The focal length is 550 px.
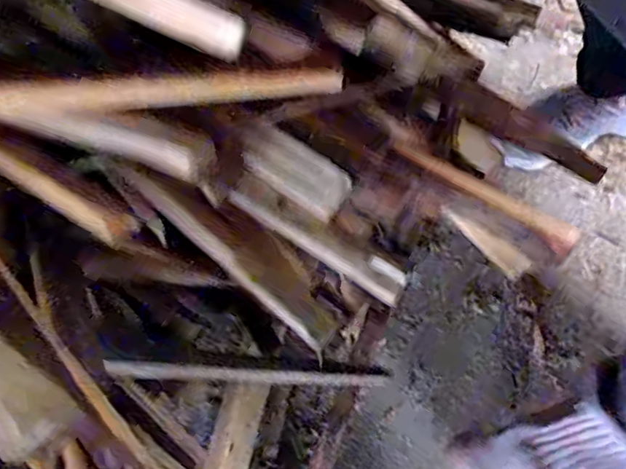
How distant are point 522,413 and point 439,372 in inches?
3.52

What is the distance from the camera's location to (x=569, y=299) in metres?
0.617

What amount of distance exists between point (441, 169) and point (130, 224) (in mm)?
206

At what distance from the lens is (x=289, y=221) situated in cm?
27.7

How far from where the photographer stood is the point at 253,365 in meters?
0.361

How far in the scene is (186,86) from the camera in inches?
9.48

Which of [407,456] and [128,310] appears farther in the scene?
[407,456]

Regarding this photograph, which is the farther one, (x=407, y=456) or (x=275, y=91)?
(x=407, y=456)

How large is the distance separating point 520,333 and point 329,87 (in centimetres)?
44.4

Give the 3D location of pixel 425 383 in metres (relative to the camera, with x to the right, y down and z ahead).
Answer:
(0.119, 0.159, 0.589)

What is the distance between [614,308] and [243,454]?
1.408 feet

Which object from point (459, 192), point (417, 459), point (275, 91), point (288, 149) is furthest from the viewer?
point (417, 459)

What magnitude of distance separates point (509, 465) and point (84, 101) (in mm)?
283

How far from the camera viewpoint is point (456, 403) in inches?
22.69

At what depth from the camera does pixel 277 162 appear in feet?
0.912

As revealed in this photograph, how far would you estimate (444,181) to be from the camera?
354 mm

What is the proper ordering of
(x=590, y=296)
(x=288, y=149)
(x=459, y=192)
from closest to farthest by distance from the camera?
(x=288, y=149) → (x=459, y=192) → (x=590, y=296)

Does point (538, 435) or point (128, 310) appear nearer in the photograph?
point (538, 435)

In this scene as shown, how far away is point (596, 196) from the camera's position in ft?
2.171

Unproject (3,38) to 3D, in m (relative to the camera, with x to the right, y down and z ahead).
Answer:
(-0.132, -0.084, 0.235)

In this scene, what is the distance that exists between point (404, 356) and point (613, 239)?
0.283 meters

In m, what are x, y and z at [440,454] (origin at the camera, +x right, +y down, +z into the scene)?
(0.129, 0.222, 0.561)

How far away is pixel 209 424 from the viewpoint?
21.69 inches
